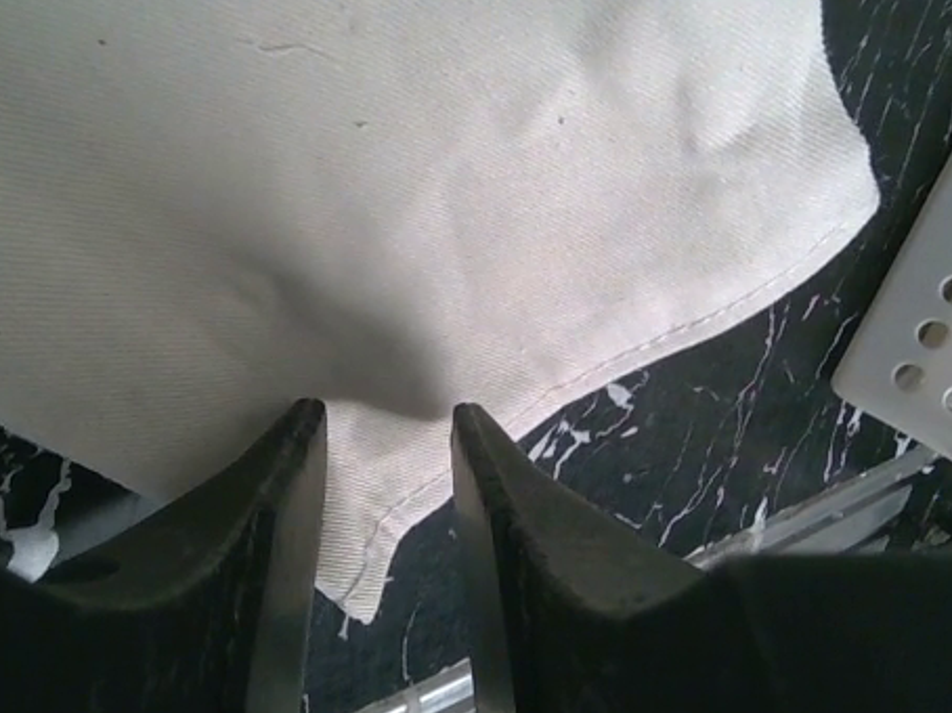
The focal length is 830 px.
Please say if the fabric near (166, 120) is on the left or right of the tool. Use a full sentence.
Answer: Relative to the end effector, the fabric falls on the left.
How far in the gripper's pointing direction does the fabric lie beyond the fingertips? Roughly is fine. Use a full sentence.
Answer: Depth-wise, along the approach, the fabric lies in front of the fingers by 13 mm.
